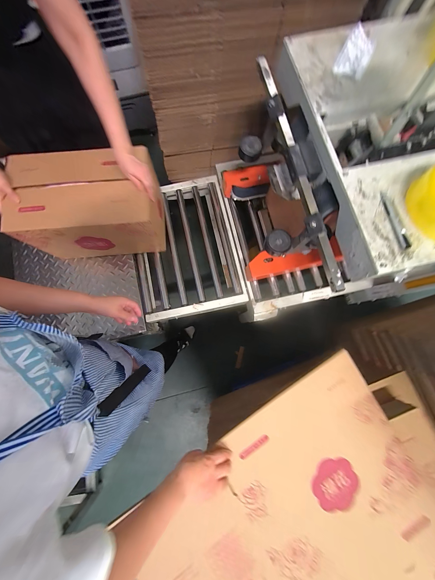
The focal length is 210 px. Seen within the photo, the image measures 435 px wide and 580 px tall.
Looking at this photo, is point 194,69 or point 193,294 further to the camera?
point 193,294

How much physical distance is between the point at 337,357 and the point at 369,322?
512mm

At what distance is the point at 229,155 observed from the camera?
1.10m

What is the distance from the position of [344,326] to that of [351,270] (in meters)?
0.64

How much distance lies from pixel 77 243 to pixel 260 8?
0.88 metres

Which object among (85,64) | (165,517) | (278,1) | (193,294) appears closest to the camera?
(165,517)

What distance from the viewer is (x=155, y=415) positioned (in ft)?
4.01

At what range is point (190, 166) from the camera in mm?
1127

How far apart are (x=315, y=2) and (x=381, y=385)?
1.15 m

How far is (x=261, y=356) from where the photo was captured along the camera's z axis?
48.08 inches

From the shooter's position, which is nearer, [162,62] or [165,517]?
[165,517]

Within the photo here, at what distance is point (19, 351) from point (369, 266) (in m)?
0.64

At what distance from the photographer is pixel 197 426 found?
1.19 m

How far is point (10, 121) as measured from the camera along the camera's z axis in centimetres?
57.0

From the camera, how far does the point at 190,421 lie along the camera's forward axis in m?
1.21

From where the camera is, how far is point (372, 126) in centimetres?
53.2

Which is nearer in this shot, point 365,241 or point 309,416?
point 365,241

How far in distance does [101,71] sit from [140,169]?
21.0 cm

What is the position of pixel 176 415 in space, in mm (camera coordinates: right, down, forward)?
(-251, 735, 1221)

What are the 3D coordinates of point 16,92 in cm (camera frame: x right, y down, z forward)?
(-55.4, -54.1, 53.5)

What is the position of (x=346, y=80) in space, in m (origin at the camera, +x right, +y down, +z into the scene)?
(0.332, -0.546, 0.551)

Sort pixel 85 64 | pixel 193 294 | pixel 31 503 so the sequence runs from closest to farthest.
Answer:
pixel 31 503, pixel 85 64, pixel 193 294

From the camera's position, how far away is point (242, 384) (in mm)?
1213
